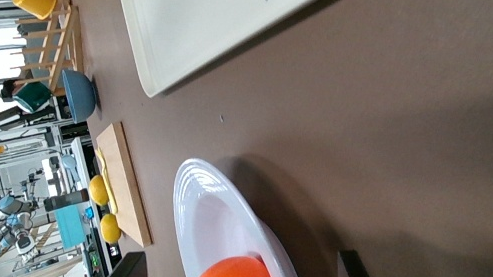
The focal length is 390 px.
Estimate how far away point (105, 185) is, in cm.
98.4
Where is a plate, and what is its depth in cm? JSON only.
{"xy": [218, 226], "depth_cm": 34.5}
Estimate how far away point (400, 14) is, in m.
0.15
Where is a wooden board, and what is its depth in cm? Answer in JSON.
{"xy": [111, 141], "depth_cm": 78.3}
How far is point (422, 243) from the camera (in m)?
0.17
